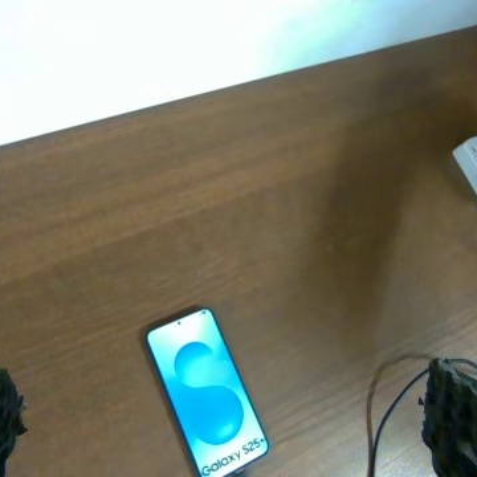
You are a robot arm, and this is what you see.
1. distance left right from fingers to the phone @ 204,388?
2.1 cm left or so.
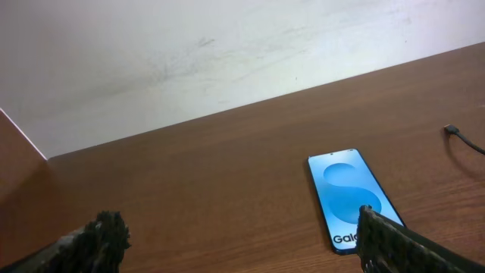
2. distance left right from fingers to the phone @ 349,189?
13.3 cm right or so.
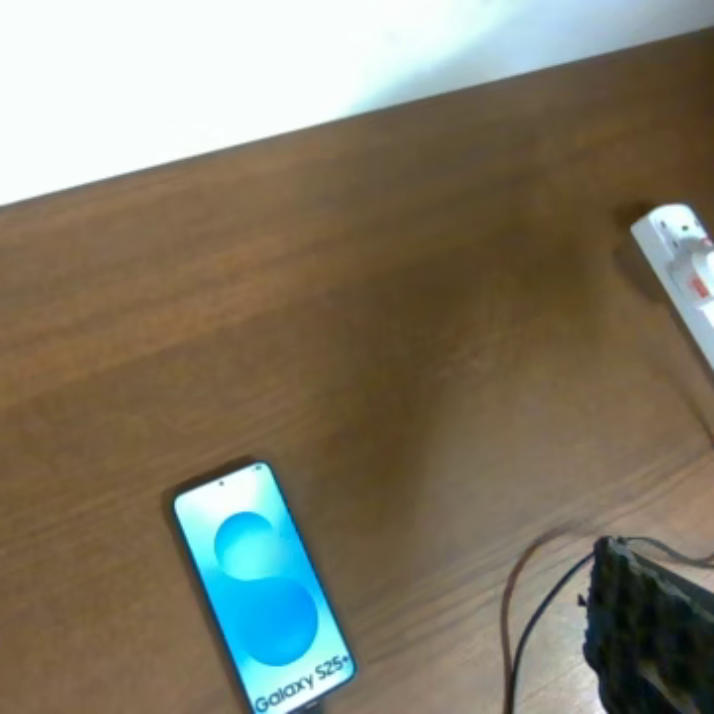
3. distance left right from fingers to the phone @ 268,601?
1.4 cm left or so.
